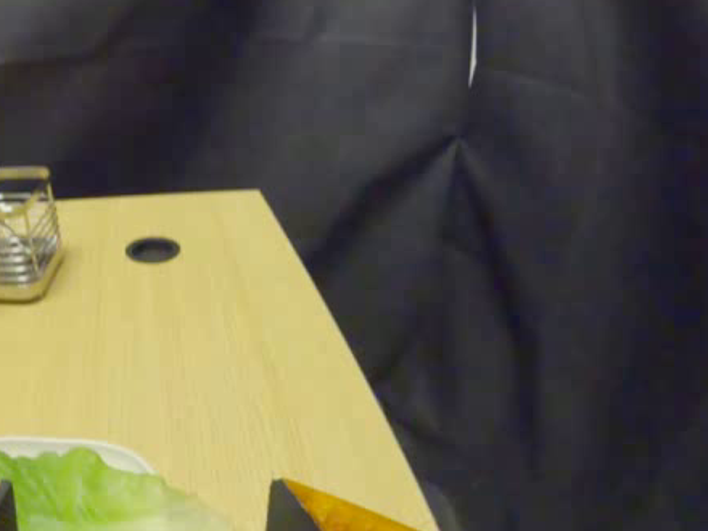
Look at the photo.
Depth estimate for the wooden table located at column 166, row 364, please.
14.1 inches.
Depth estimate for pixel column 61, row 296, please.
16.0 inches.
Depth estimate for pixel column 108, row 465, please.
10.2 inches.
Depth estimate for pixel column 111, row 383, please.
12.9 inches.
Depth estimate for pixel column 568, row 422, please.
26.4 inches.
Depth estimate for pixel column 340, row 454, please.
12.4 inches.
